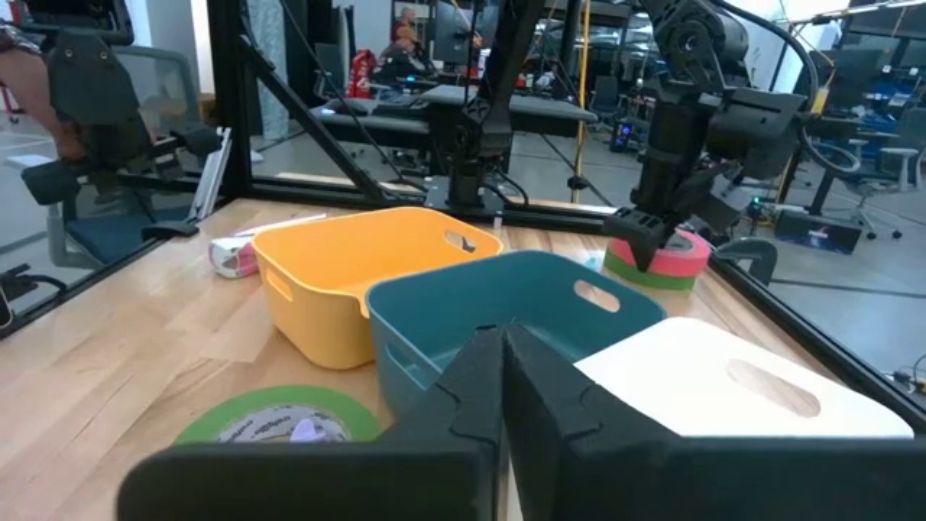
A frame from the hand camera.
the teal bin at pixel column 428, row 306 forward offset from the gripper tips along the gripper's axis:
24.5 cm
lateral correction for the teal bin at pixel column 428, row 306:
left
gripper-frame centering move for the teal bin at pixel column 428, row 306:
left by 3.5 cm / down by 11.0 cm
